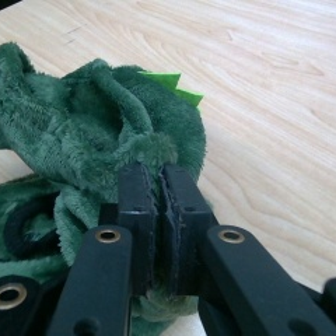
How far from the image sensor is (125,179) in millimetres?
90

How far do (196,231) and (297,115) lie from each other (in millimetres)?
219

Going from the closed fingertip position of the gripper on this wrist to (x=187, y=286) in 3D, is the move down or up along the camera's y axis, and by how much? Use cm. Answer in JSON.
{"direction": "down", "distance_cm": 2.4}

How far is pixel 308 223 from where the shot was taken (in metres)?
0.205

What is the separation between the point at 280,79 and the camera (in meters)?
0.296

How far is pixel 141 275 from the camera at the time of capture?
7.8cm

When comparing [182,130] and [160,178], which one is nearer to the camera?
[160,178]

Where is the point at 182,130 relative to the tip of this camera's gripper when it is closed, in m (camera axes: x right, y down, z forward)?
(0.013, -0.021, 0.013)

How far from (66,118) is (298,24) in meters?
0.318

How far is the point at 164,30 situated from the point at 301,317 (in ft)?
1.191

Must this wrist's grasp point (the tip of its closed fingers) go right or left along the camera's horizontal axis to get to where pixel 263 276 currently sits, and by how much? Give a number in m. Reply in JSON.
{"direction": "right", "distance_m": 0.025}

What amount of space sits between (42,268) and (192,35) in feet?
0.987

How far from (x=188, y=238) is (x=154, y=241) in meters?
0.010

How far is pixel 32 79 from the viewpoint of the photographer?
6.20 inches

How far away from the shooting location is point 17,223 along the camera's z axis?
15.9cm

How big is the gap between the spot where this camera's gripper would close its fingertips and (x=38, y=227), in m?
0.087

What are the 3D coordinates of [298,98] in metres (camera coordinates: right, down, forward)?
(0.110, -0.060, 0.279)

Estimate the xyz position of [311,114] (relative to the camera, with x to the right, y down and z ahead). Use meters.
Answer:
(0.115, -0.044, 0.266)

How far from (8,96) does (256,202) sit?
0.547 ft

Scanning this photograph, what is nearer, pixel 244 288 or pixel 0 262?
pixel 244 288

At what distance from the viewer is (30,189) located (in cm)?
17.8

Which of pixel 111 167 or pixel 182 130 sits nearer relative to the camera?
pixel 111 167

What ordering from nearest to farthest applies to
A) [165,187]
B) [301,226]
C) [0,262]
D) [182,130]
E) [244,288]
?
[244,288] < [165,187] < [182,130] < [0,262] < [301,226]

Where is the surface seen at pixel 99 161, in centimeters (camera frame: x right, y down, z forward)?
(-2.4, -0.2, 10.6)

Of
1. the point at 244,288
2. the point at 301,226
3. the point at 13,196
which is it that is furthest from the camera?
the point at 301,226

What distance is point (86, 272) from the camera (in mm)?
57

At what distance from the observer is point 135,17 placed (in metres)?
0.385
